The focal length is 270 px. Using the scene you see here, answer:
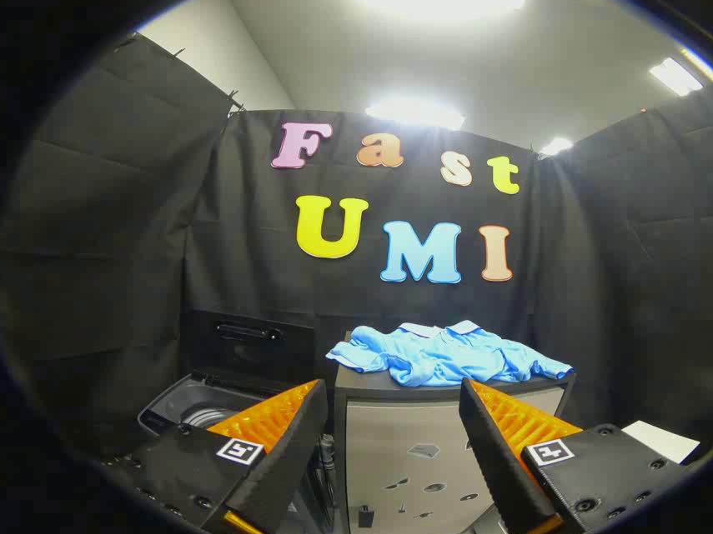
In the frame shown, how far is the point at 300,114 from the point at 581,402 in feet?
6.441

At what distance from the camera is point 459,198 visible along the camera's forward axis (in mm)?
1142

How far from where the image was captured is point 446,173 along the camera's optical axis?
45.66 inches

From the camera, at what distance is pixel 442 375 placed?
13.25 inches

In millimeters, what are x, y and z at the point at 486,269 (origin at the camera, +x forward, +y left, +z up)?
(1099, -575, -12)

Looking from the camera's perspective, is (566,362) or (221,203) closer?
(566,362)

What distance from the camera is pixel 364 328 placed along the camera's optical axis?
49.6cm

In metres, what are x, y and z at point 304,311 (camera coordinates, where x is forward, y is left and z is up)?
(1.115, 0.223, -0.212)

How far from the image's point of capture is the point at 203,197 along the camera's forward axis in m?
1.017

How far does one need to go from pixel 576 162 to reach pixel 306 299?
1.453m

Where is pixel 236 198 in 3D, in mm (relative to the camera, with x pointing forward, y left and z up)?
(1057, 536, 336)

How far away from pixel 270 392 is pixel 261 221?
80.1 cm

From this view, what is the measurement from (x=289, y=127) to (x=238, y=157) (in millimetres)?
301

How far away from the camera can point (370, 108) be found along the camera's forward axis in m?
2.083

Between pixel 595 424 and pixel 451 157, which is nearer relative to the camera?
pixel 595 424

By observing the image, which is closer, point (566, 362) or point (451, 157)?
point (566, 362)

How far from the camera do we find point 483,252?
1.112 metres

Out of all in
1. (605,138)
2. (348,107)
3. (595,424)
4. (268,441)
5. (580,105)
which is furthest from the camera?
(348,107)

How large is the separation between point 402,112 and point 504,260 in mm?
1853

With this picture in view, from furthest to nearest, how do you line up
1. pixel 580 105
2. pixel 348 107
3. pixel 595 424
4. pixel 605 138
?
pixel 348 107 > pixel 580 105 > pixel 605 138 > pixel 595 424

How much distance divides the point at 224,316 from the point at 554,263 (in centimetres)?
126.0

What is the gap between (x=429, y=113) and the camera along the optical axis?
6.609 ft

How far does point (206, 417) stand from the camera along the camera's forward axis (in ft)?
1.552
